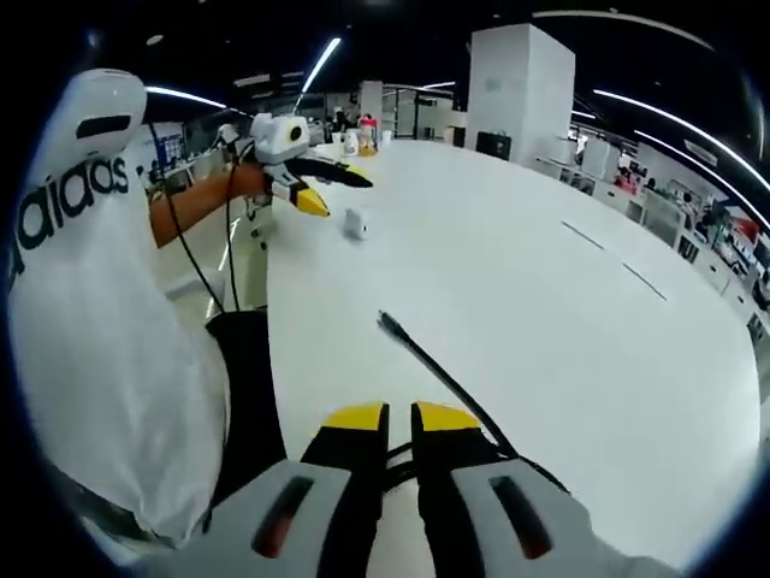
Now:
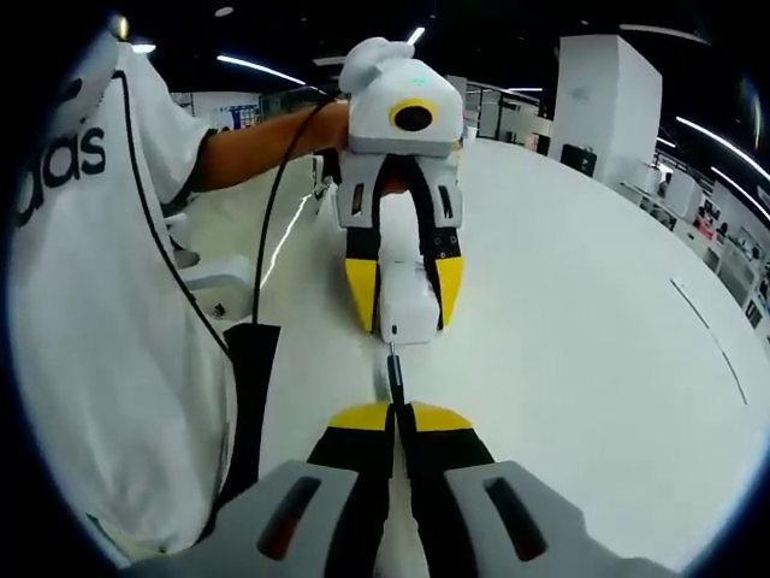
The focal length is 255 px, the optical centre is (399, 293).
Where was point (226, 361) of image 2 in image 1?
[217, 346]
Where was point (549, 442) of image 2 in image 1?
[439, 310]
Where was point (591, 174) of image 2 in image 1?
[507, 156]
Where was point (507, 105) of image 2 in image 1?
[423, 102]
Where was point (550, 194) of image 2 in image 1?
[451, 179]
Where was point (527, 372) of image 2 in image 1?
[419, 280]
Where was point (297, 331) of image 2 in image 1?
[277, 284]
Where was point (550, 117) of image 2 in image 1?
[464, 109]
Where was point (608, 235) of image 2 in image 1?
[500, 201]
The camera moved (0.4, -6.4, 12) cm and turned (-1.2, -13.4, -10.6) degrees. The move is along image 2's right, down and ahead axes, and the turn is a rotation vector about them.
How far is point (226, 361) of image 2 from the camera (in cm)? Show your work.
Same point in image 1: (217, 346)
Lens distortion: too large to triangulate
Estimated depth ≈ 26.6 cm
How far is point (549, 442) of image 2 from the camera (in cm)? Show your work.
Same point in image 1: (439, 310)
Lens distortion: too large to triangulate
Estimated depth ≈ 11.1 cm
